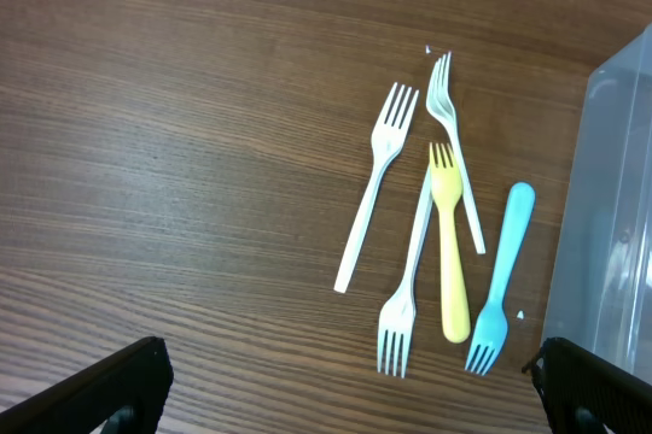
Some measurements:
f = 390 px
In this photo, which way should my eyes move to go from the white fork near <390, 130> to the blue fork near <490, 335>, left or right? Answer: right
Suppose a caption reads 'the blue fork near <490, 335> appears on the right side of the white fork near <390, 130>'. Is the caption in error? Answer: no
